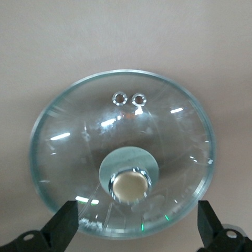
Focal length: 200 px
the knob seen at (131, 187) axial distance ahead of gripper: 5 centimeters
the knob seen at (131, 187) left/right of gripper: left
